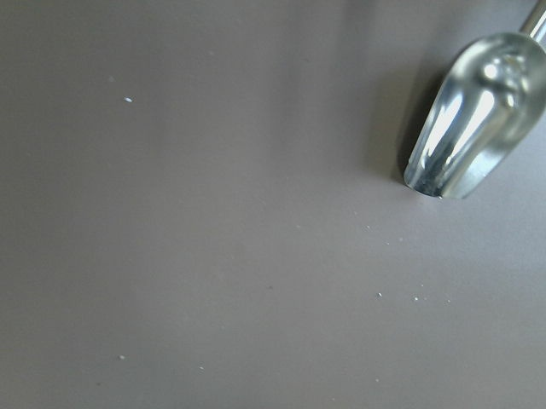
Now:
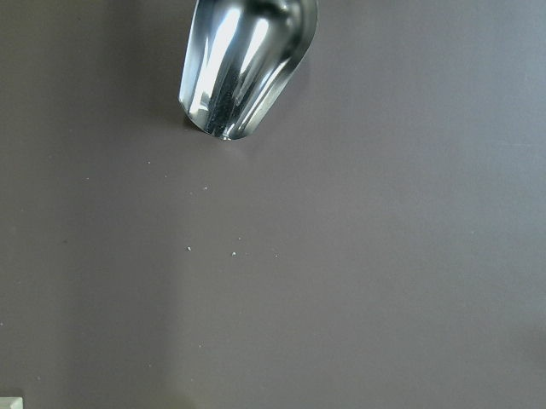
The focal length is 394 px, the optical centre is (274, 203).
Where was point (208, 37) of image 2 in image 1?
[444, 105]
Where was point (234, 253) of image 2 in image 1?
[416, 298]
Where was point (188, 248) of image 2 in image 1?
[379, 294]
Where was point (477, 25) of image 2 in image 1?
out of view
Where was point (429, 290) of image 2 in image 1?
out of view
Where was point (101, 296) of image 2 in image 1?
[298, 337]
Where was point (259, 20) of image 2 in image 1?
[484, 93]
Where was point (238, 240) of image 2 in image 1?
[420, 287]
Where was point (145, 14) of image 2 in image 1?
[370, 63]
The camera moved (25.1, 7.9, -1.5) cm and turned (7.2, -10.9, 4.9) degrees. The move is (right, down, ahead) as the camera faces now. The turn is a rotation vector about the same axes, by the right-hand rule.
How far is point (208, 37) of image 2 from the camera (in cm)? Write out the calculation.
In image 1: (444, 105)
Lens distortion: small
Without the rotation = (444, 105) rotated by (-7.2, 10.9, -4.9) degrees = (528, 130)
Disparity in x = 528 − 208 = 320 px
Pixels from centre = 528 − 274 = 254 px
Depth = (focal length × move right − pixels from centre × move ahead) / disparity = (394 × 25.1 − 254 × (-1.5)) / 320 = (9889.4 − (-381)) / 320 = 10270.4 / 320 = 32.1 cm
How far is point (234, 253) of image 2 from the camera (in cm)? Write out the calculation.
In image 1: (416, 298)
Lens distortion: small
Without the rotation = (416, 298) rotated by (-7.2, 10.9, -4.9) degrees = (528, 347)
Disparity in x = 528 − 234 = 294 px
Pixels from centre = 528 − 274 = 254 px
Depth = (focal length × move right − pixels from centre × move ahead) / disparity = (394 × 25.1 − 254 × (-1.5)) / 294 = (9889.4 − (-381)) / 294 = 10270.4 / 294 = 34.9 cm
